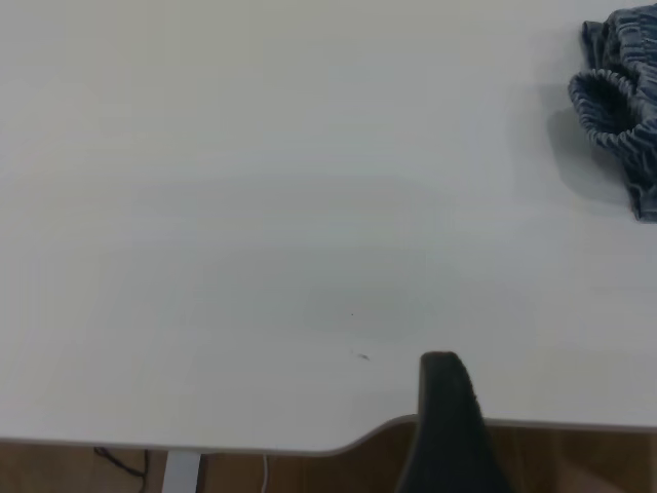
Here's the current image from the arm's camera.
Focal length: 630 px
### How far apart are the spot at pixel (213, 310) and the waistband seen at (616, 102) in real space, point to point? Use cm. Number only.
33.2

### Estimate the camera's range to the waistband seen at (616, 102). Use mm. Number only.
470

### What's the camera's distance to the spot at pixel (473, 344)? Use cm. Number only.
42.8

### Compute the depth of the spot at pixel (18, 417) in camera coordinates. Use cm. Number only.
39.8

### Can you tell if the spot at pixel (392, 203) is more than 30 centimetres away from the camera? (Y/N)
Y

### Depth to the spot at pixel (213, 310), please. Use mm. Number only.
437

